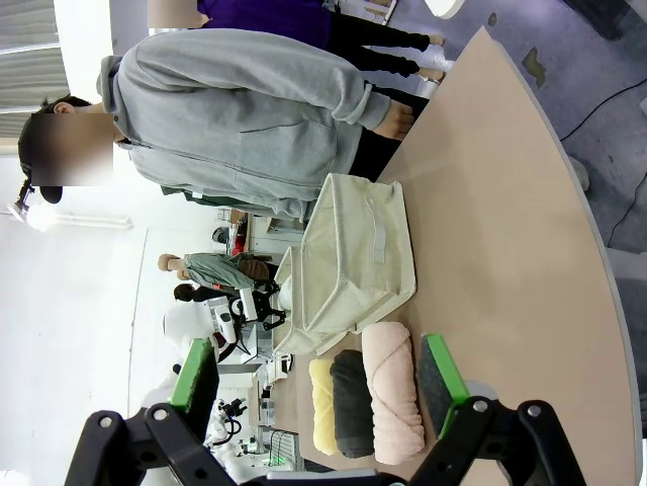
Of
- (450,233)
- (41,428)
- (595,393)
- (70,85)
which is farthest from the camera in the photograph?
(41,428)

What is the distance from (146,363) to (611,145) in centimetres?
477.1

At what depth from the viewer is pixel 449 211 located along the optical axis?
0.50 meters

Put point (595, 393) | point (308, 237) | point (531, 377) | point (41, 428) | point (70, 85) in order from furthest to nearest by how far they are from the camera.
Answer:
point (41, 428) → point (70, 85) → point (308, 237) → point (531, 377) → point (595, 393)

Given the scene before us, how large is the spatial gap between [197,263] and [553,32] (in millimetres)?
2375

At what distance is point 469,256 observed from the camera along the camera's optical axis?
1.470 ft

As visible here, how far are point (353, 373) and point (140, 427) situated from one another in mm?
614

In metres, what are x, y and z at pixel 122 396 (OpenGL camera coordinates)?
(-2.441, -1.758, -3.715)

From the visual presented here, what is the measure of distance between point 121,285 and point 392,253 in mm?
4697

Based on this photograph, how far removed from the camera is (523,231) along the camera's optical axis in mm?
360

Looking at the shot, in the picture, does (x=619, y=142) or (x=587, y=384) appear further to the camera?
(x=619, y=142)

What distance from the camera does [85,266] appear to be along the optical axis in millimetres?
4159

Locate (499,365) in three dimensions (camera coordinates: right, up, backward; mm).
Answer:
(199, -130, -372)

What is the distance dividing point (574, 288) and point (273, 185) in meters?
0.64

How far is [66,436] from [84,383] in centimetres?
73.3

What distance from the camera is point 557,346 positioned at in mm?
296

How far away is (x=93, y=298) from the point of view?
405.1 cm

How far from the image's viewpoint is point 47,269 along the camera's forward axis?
386.5 centimetres

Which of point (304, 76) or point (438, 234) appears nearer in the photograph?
point (438, 234)

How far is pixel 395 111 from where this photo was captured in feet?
2.12

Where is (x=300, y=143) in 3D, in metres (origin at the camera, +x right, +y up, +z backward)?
(-0.050, 0.219, -0.729)

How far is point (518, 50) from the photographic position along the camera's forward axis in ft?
4.05
